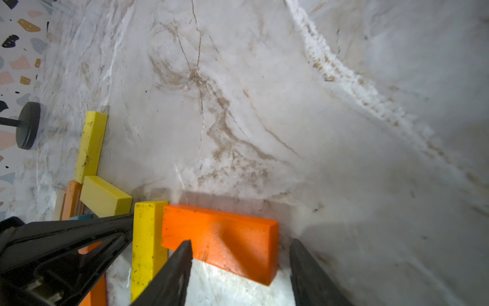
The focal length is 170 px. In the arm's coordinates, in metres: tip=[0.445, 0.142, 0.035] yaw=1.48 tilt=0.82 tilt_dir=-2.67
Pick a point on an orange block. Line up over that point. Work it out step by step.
Orange block: at (219, 238)
Where the gripper would land: (244, 248)
Error right in the picture ≈ -0.016 m
Error up in the picture ≈ 0.003 m
Picture right, in the arm's axes = (cos(yaw), sin(yaw)) = (cos(1.48), sin(1.48)) = (0.091, 0.996)
Picture up, in the arm's axes = (-sin(yaw), cos(yaw)) = (-0.996, 0.091)
Move = error right * picture right + error up * picture up = -0.016 * (0.091, 0.996) + 0.003 * (-0.996, 0.091) = (-0.004, -0.016) m
Target = tip + move = (0.445, 0.142) + (-0.004, -0.016) = (0.441, 0.126) m
Distance to move = sqrt((-0.004)^2 + (-0.016)^2) = 0.016 m
Lined up before the move (within 0.02 m)? 0.016 < 0.02, so yes
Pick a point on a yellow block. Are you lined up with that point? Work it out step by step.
Yellow block: at (148, 243)
Where the gripper would land: (244, 248)
Error right in the picture ≈ -0.088 m
Error up in the picture ≈ -0.011 m (measured parallel to the ground, though from here the point appears above the landing spot)
Picture right, in the arm's axes = (cos(yaw), sin(yaw)) = (cos(1.48), sin(1.48)) = (0.091, 0.996)
Picture up, in the arm's axes = (-sin(yaw), cos(yaw)) = (-0.996, 0.091)
Move = error right * picture right + error up * picture up = -0.088 * (0.091, 0.996) + (-0.011) * (-0.996, 0.091) = (0.003, -0.089) m
Target = tip + move = (0.445, 0.142) + (0.003, -0.089) = (0.448, 0.053) m
Distance to move = sqrt(0.003^2 + (-0.089)^2) = 0.089 m
Lined up (within 0.02 m)? 0.089 >= 0.02, so no
